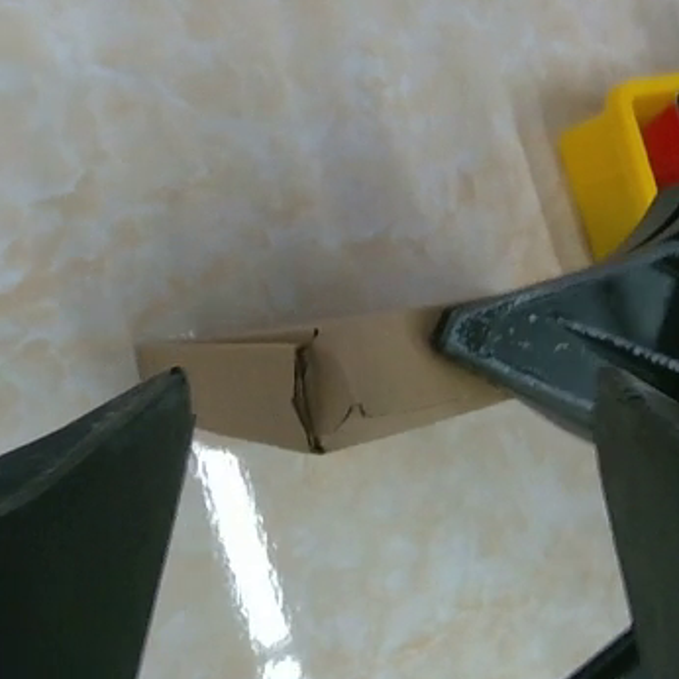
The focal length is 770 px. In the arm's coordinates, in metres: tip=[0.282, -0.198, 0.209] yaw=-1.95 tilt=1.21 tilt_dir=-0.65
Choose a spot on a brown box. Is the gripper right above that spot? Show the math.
Brown box: at (344, 381)
Where the gripper would land: (114, 441)
Gap right in the picture ≈ 0.022 m
Gap up in the picture ≈ 0.009 m
Picture right, in the arm's axes = (cos(yaw), sin(yaw)) = (cos(-1.95), sin(-1.95)) = (-0.370, -0.929)
Picture up, in the arm's axes = (-sin(yaw), cos(yaw)) = (0.929, -0.370)
Move = gap right · picture right + gap up · picture up = 0.022 · (-0.370, -0.929) + 0.009 · (0.929, -0.370) = (0.000, -0.024) m
Goal = tip + move = (0.282, -0.198) + (0.000, -0.024) = (0.282, -0.222) m
Distance to move = √(0.000² + (-0.024)²) = 0.024 m
Lined up (within 0.02 m)? 0.024 ≥ 0.02, so no
